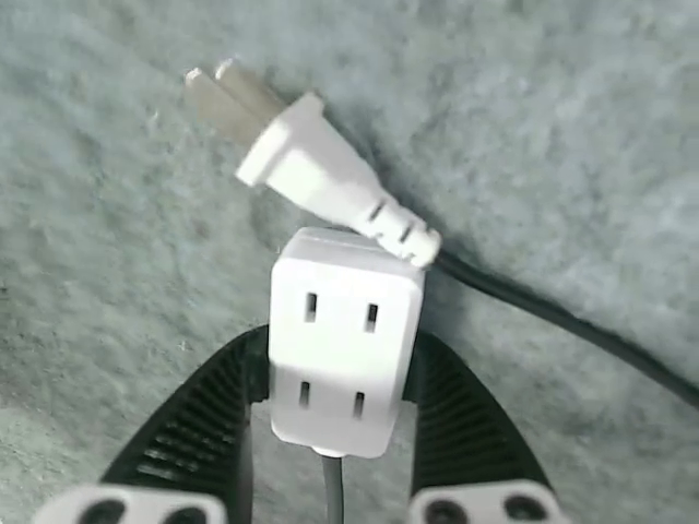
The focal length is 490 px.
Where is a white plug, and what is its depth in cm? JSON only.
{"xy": [345, 306], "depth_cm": 10.0}
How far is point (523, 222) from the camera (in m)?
0.095
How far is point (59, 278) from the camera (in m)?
0.160
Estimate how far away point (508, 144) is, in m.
0.089
